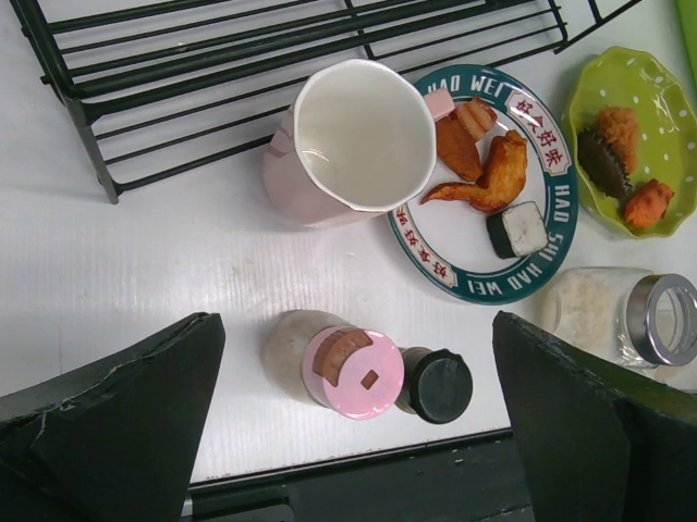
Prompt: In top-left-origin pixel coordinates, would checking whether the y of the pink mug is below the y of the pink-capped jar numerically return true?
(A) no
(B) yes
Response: B

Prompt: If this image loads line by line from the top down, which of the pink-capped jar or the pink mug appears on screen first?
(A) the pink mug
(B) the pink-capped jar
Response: A

